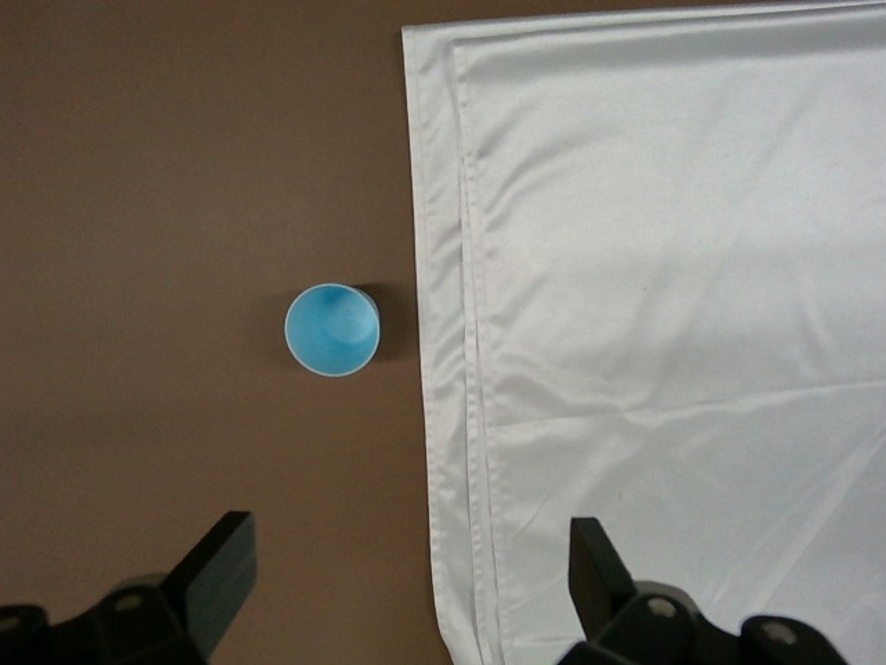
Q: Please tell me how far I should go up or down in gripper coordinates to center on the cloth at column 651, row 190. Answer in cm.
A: In the gripper frame, the vertical correction needed to align with the cloth at column 651, row 190 is 17.0 centimetres up.
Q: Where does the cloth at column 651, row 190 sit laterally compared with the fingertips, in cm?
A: The TCP must translate sideways to align with the cloth at column 651, row 190, by 19.9 centimetres to the right.
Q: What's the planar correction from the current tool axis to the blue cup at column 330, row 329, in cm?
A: The in-plane displacement from the gripper axis to the blue cup at column 330, row 329 amounts to 10.3 centimetres to the left and 4.0 centimetres up.
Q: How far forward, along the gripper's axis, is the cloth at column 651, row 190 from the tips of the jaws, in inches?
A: Only counting the approach direction, the cloth at column 651, row 190 is forward of the fingertip plane by 13.7 inches.
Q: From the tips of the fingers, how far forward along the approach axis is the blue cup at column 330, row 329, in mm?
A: Along where the gripper points, the separation between its tips and the blue cup at column 330, row 329 is 357 millimetres.
